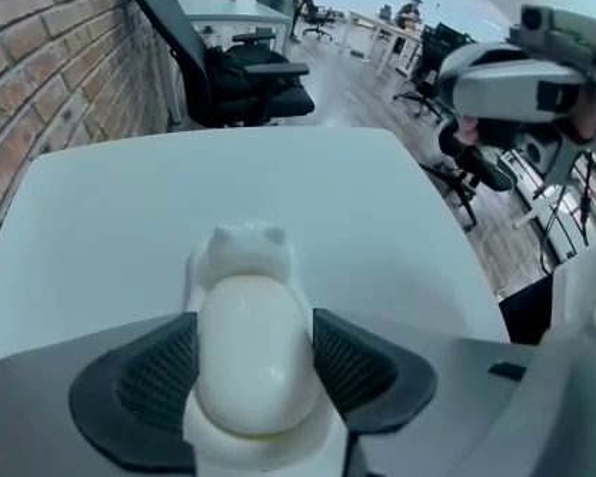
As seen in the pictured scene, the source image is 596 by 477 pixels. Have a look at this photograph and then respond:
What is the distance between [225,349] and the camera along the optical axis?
0.093m

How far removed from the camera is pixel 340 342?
8.3cm

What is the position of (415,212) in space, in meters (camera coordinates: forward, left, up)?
(0.267, -0.151, 0.031)

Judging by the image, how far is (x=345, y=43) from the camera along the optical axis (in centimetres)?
325.6

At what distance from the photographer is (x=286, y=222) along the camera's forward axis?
0.695 ft

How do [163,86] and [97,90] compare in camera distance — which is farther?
[163,86]

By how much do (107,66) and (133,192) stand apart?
1.775 feet

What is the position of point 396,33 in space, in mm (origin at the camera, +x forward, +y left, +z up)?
(2516, -1773, 3191)

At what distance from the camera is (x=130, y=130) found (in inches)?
20.73

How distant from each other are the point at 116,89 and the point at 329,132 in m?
0.633

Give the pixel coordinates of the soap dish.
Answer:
(242, 250)

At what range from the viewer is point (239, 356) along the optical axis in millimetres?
93

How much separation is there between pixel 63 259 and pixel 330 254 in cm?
25.8

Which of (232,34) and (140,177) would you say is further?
(232,34)

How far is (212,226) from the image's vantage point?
189 mm

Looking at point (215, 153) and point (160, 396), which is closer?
point (160, 396)

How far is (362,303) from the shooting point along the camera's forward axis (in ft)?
0.632

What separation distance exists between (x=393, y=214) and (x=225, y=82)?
83.4cm
